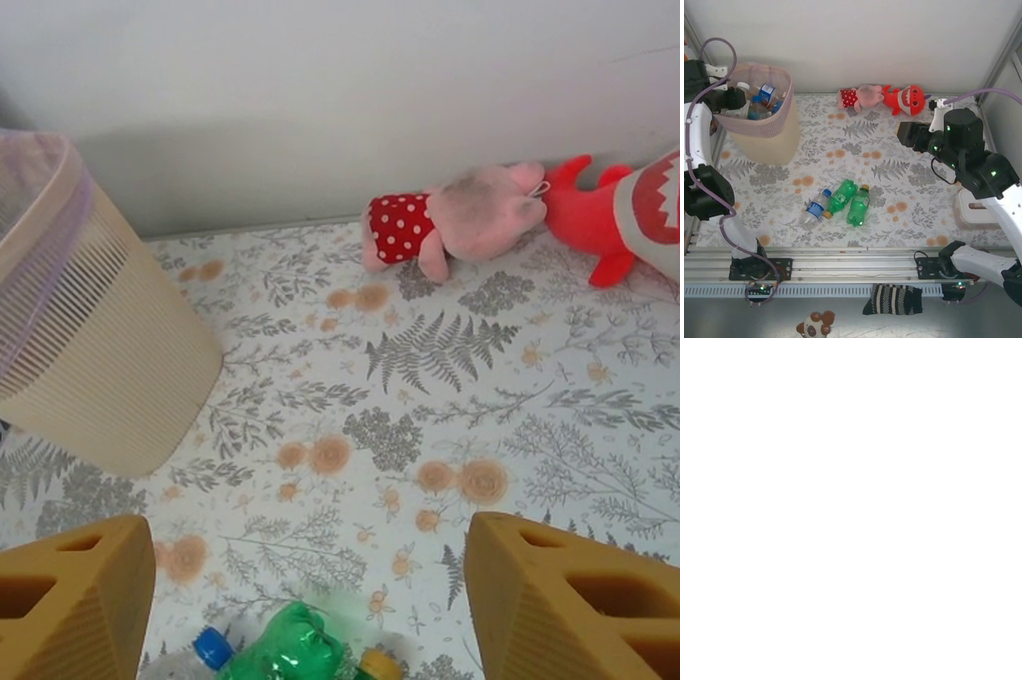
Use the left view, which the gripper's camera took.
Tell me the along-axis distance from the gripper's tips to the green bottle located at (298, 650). 7.7in in the pointing direction.
